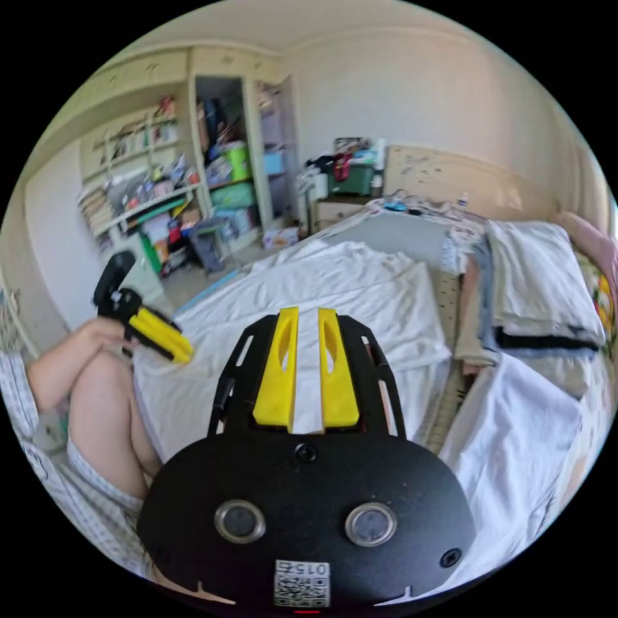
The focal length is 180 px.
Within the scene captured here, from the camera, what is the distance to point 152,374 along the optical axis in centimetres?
34.6

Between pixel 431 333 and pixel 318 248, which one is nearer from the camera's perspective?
pixel 431 333

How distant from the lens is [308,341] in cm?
40.2

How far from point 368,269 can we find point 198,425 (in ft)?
2.180

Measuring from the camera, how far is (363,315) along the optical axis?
0.448 m

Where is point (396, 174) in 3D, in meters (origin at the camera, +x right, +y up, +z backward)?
(1.093, 1.839, -1.791)

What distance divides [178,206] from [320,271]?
8.779ft

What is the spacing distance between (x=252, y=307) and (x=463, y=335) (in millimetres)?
569

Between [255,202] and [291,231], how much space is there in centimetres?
91.7

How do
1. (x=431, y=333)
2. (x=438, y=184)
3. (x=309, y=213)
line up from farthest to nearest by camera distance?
1. (x=309, y=213)
2. (x=438, y=184)
3. (x=431, y=333)

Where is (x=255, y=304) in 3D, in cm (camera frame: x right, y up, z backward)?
(-16.9, 3.7, -53.2)

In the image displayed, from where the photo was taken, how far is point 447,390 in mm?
292

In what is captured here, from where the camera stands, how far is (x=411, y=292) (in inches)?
18.90

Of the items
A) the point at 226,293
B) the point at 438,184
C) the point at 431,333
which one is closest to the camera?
the point at 431,333

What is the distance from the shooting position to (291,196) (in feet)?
9.435

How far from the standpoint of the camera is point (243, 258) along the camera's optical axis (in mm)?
2335

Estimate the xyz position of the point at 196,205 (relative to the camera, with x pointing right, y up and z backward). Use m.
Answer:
(-1.596, 1.543, -1.975)

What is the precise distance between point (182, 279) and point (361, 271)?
257.3 centimetres

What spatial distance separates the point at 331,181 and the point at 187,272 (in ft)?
7.982

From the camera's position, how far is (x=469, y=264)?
0.478 m

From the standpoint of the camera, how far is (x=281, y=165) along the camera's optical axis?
252.1 cm
